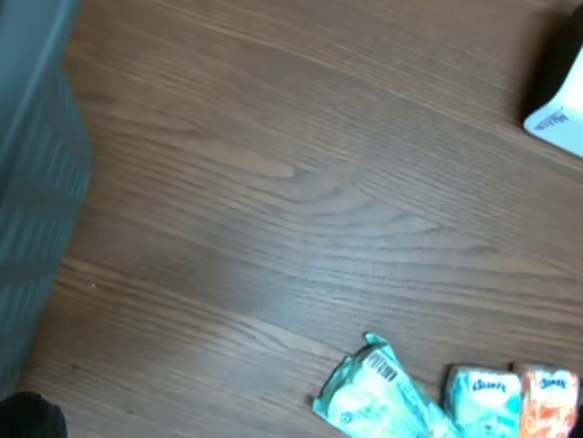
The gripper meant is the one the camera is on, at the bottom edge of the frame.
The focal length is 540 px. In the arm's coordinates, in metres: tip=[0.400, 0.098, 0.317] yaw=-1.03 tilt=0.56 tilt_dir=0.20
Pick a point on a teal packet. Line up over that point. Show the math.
Teal packet: at (373, 402)
Going straight down, the gripper lands at: (222, 307)
Error right in the image ≈ 0.113 m
Error up in the image ≈ -0.072 m
Image right, in the arm's axes = (cos(yaw), sin(yaw)) = (cos(-1.03), sin(-1.03)) = (0.515, -0.857)
Image up, in the arm's axes = (-sin(yaw), cos(yaw)) = (0.857, 0.515)
Move = error right × image right + error up × image up = 0.113 × (0.515, -0.857) + (-0.072) × (0.857, 0.515) = (-0.004, -0.134) m
New position = tip + move = (0.400, 0.098) + (-0.004, -0.134) = (0.396, -0.036) m
Length of the move = √((-0.004)² + (-0.134)²) = 0.134 m
Lined up before the move (within 0.02 m)? 0.134 ≥ 0.02, so no
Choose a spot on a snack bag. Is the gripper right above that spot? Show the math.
Snack bag: at (483, 391)
Going straight down, the gripper lands at: (222, 307)
Error right in the image ≈ 0.203 m
Error up in the image ≈ -0.065 m
Image right, in the arm's axes = (cos(yaw), sin(yaw)) = (cos(-1.03), sin(-1.03)) = (0.515, -0.857)
Image up, in the arm's axes = (-sin(yaw), cos(yaw)) = (0.857, 0.515)
Move = error right × image right + error up × image up = 0.203 × (0.515, -0.857) + (-0.065) × (0.857, 0.515) = (0.049, -0.207) m
New position = tip + move = (0.400, 0.098) + (0.049, -0.207) = (0.449, -0.109) m
Length of the move = √(0.049² + (-0.207)²) = 0.213 m
Lined up (within 0.02 m)? 0.213 ≥ 0.02, so no
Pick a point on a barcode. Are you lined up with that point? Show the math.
Barcode: at (377, 361)
Going straight down, the gripper lands at: (222, 307)
Error right in the image ≈ 0.117 m
Error up in the image ≈ -0.040 m
Image right, in the arm's axes = (cos(yaw), sin(yaw)) = (cos(-1.03), sin(-1.03)) = (0.515, -0.857)
Image up, in the arm's axes = (-sin(yaw), cos(yaw)) = (0.857, 0.515)
Move = error right × image right + error up × image up = 0.117 × (0.515, -0.857) + (-0.040) × (0.857, 0.515) = (0.026, -0.121) m
New position = tip + move = (0.400, 0.098) + (0.026, -0.121) = (0.426, -0.023) m
Length of the move = √(0.026² + (-0.121)²) = 0.124 m
Lined up (within 0.02 m)? 0.124 ≥ 0.02, so no
